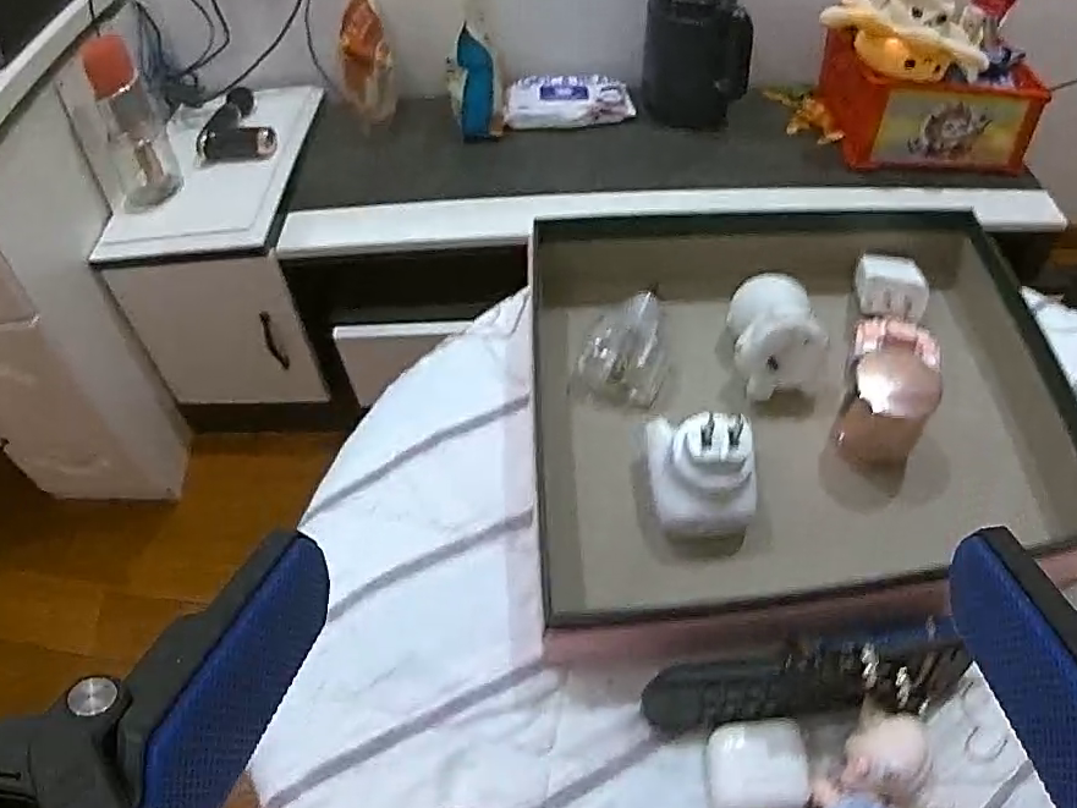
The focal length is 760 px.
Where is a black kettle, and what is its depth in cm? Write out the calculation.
Position in the image: (692, 45)
Endpoints: (643, 43), (751, 53)
Size in the image = √((751 - 643)² + (53 - 43)²) = 108 px
Real size ≈ 15.7 cm
Distance = focal length × real size / size in the image = 760 × 15.7 / 108 = 110.5 cm
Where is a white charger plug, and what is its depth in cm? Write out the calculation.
Position in the image: (702, 481)
Endpoints: (694, 414), (707, 538)
Size in the image = √((707 - 694)² + (538 - 414)²) = 125 px
Real size ≈ 5.7 cm
Distance = focal length × real size / size in the image = 760 × 5.7 / 125 = 34.7 cm
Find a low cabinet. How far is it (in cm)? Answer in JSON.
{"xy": [647, 161], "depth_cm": 106.7}
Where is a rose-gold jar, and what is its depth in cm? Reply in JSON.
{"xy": [880, 413], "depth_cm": 34.2}
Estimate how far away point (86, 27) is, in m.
0.818
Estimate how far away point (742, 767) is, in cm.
26.3
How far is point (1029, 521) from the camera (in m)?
0.356
